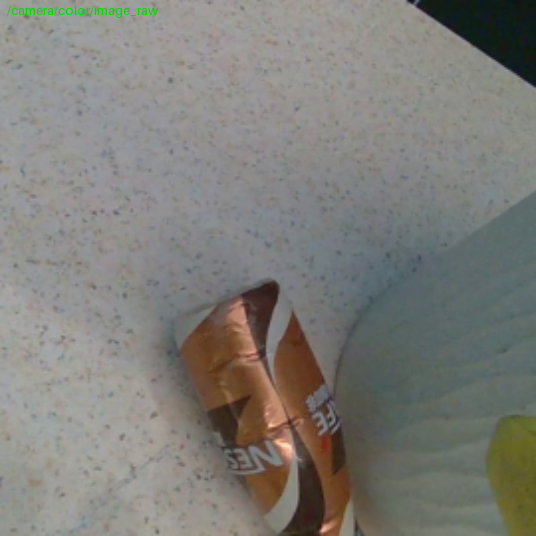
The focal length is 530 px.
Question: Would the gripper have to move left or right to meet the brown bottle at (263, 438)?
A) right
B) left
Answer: A)

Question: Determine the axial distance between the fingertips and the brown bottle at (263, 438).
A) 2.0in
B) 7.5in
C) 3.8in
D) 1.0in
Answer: C)

